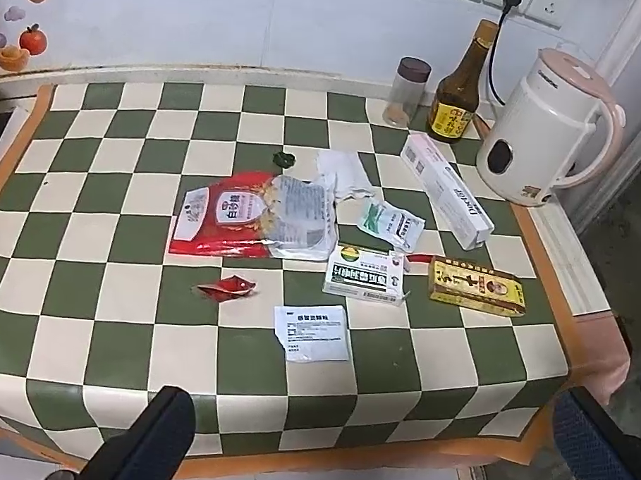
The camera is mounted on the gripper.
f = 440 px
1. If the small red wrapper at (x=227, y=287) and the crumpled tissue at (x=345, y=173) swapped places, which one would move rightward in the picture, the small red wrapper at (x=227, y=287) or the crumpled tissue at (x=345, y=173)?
the small red wrapper
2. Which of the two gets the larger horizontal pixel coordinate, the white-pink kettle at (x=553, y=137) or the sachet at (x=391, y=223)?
the white-pink kettle
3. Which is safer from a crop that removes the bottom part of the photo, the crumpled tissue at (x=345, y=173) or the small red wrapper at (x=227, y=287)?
the crumpled tissue
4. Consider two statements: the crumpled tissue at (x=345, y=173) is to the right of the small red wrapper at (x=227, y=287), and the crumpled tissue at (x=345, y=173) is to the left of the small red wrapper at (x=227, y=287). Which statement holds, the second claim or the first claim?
the first claim
